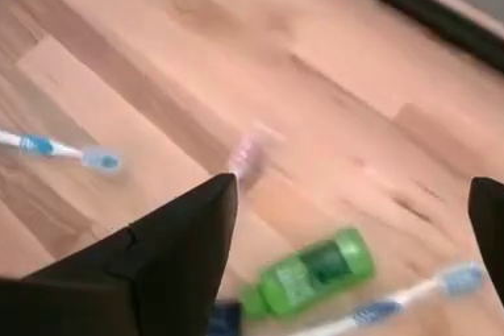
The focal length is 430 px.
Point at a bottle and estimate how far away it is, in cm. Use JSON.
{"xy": [332, 264], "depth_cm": 30.0}
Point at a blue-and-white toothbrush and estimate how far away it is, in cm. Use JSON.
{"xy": [95, 157], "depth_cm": 36.2}
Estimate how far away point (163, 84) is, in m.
0.39
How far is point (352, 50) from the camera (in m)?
0.38
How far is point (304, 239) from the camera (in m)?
0.33
